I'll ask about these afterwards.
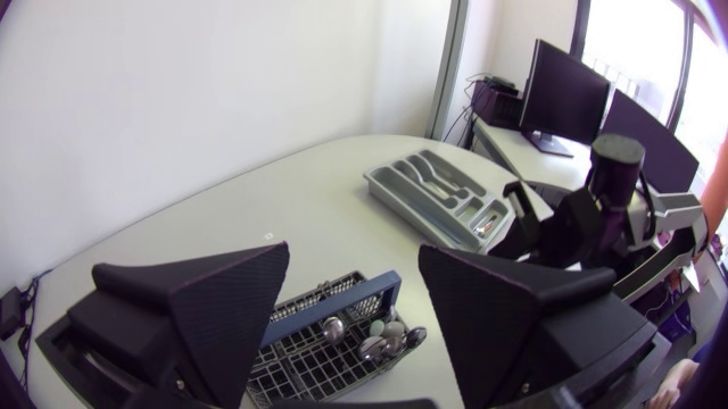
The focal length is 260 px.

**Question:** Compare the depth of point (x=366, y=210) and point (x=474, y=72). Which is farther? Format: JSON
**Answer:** {"estimate": "point (x=474, y=72)"}

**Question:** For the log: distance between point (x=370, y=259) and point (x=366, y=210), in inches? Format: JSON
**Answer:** {"estimate_in": 6.0}

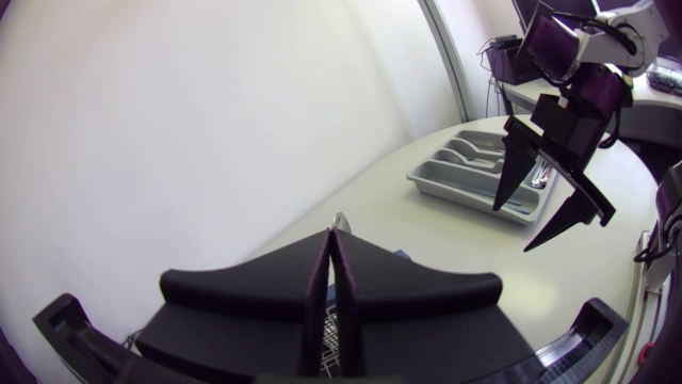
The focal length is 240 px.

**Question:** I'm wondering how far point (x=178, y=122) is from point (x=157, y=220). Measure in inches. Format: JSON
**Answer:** {"estimate_in": 11.7}

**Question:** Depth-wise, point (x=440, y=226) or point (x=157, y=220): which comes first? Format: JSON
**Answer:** {"estimate": "point (x=440, y=226)"}

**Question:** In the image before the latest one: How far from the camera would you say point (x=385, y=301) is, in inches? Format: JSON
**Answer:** {"estimate_in": 11.7}

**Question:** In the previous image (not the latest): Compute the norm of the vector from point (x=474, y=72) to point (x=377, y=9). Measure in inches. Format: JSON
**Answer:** {"estimate_in": 45.3}

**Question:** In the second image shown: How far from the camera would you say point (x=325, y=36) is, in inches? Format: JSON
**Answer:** {"estimate_in": 30.2}

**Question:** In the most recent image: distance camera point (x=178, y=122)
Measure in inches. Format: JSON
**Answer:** {"estimate_in": 23.0}

